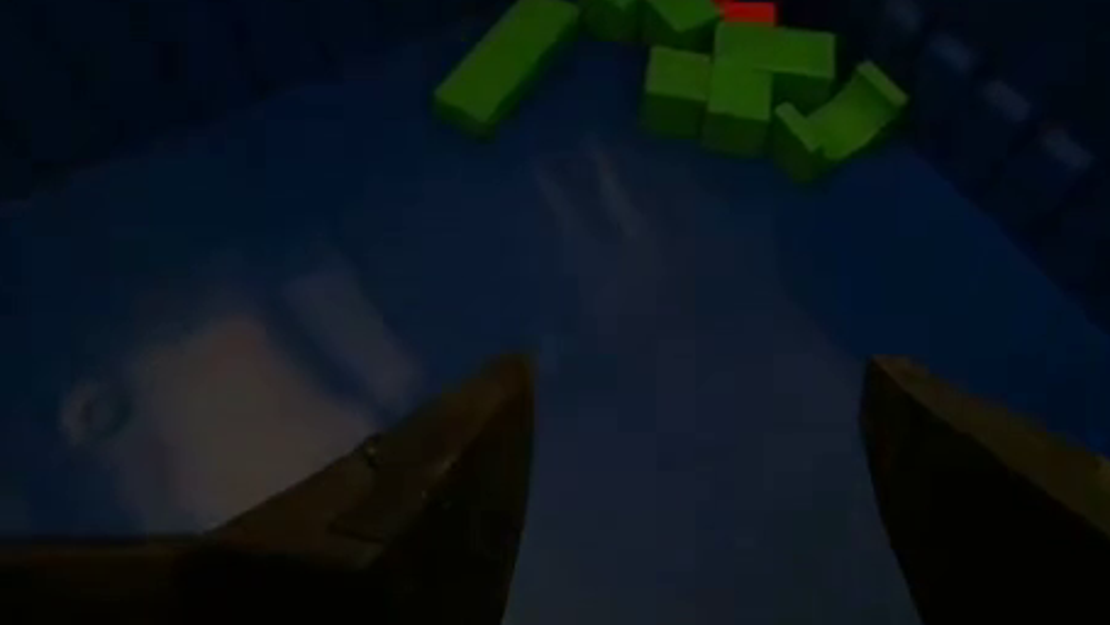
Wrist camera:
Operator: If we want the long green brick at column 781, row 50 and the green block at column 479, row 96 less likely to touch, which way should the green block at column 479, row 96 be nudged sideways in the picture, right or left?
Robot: Left
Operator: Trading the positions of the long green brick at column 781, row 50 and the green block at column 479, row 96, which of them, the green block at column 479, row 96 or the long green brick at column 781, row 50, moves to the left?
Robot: The long green brick
